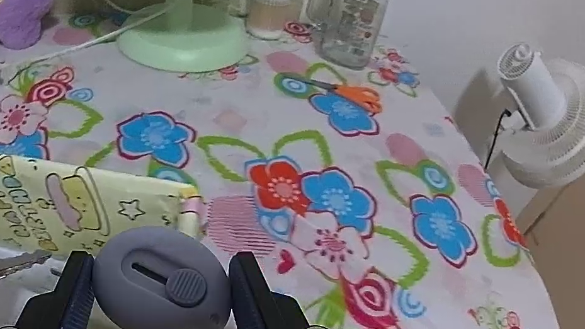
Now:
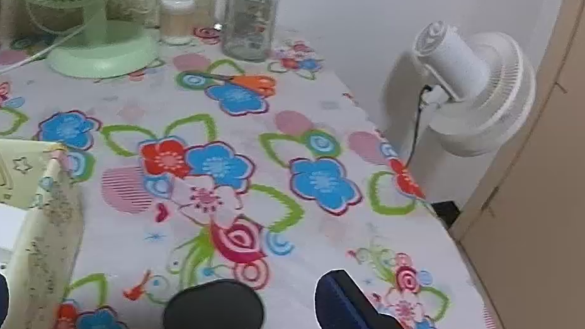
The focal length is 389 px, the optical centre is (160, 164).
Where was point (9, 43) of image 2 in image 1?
[67, 19]
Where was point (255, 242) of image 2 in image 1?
[386, 301]
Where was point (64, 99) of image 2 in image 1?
[144, 95]
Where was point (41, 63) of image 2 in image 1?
[111, 47]
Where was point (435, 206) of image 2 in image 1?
hidden
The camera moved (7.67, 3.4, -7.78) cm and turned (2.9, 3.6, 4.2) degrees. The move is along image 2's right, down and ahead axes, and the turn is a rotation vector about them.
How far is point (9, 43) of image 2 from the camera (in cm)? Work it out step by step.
Match in image 1: (67, 19)
Lens distortion: too large to triangulate
Depth ~ 61.9 cm
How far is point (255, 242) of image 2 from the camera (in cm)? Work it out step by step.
Match in image 1: (386, 301)
Lens distortion: too large to triangulate
Depth ~ 32.1 cm
